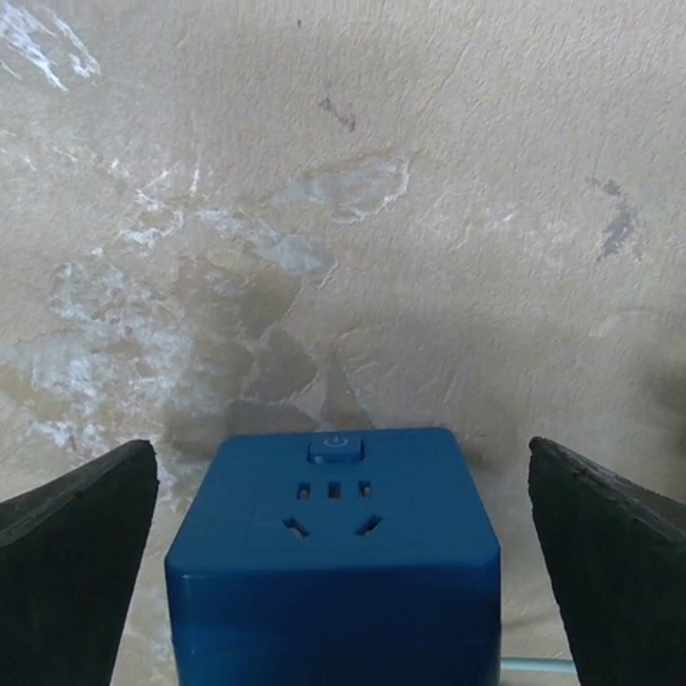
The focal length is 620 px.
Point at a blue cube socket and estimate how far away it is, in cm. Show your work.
Location: (335, 573)
Opposite edges: (167, 556), (499, 556)
Apparent span = 499 - 167 = 332 px
Actual span: about 5.7 cm
Distance = focal length * actual span / apparent span = 620 * 5.7 / 332 = 10.6 cm
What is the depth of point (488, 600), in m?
0.105
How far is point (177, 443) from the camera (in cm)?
16.1
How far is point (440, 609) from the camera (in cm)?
10.4
